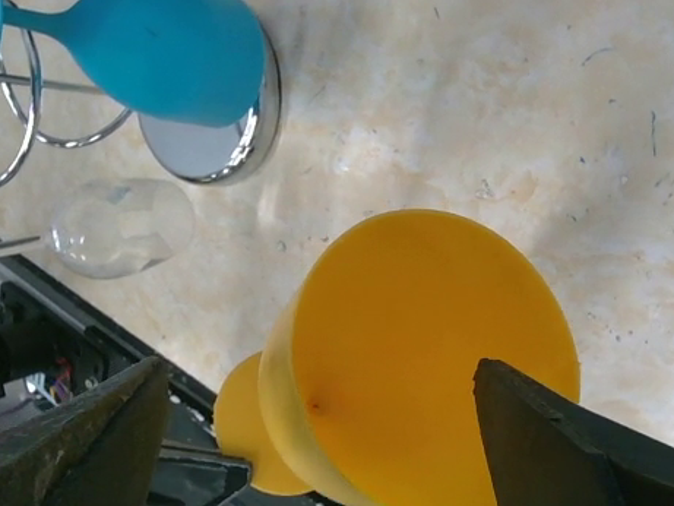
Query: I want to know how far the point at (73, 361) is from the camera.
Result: It's roughly 24.8 in from the lens.
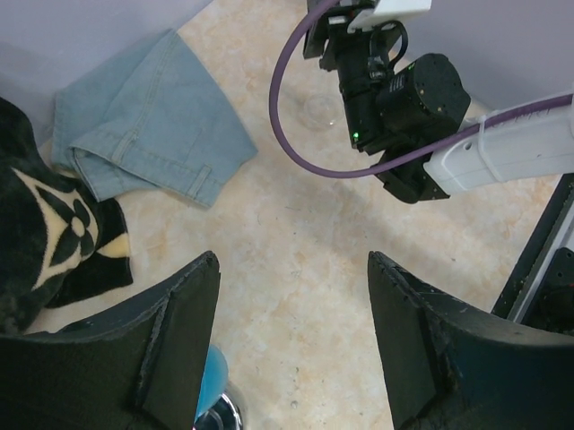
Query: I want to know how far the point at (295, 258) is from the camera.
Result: It's roughly 20.4 in from the lens.
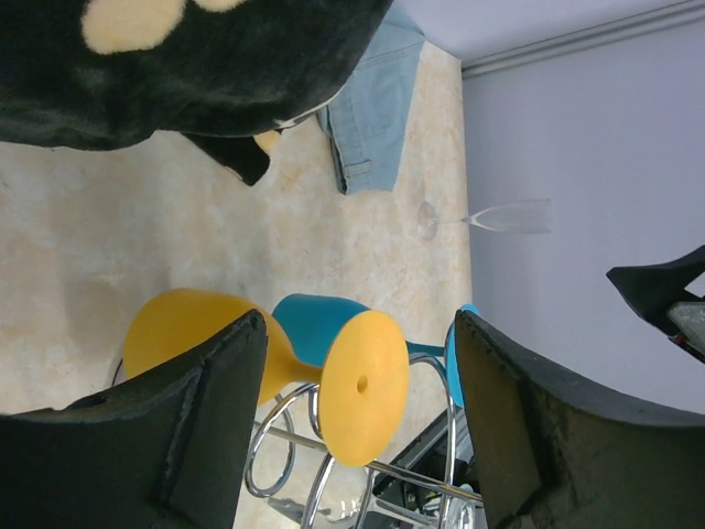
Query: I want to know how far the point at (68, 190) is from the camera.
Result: It's roughly 12.5 in from the lens.
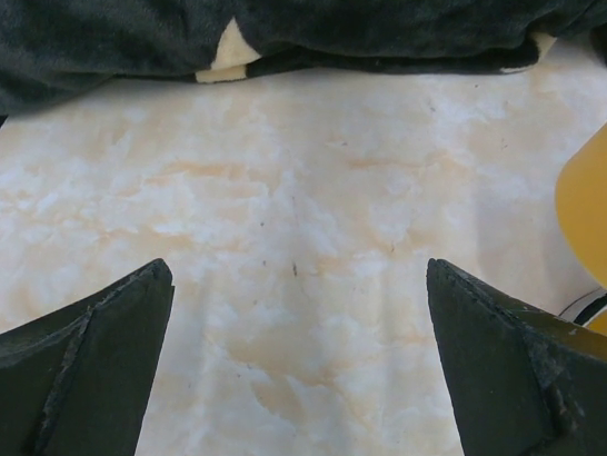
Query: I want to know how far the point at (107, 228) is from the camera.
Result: It's roughly 9.9 in from the lens.
